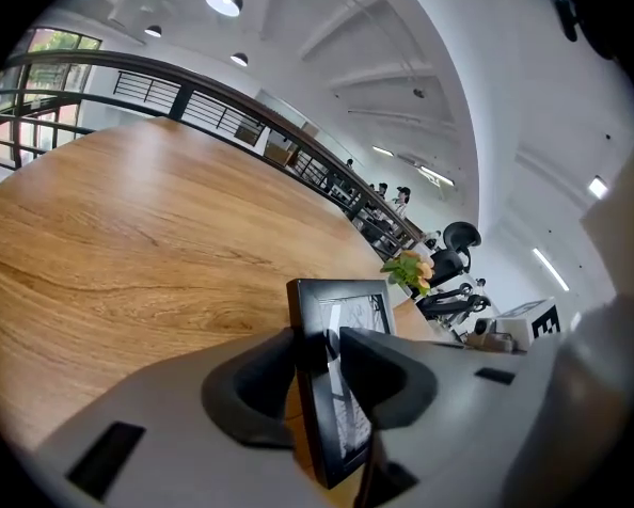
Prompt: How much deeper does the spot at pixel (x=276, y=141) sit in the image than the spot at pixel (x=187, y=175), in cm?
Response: 461.9cm.

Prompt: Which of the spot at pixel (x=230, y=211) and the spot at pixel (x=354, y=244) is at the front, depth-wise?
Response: Closer: the spot at pixel (x=230, y=211)

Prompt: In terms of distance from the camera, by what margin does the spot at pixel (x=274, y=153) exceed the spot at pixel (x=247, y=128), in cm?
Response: Depth difference is 82.8cm.

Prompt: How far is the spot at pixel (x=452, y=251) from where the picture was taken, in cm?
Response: Somewhere near 57.3cm.

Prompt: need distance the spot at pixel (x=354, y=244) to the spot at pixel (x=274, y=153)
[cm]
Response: It comes to 585.5cm.

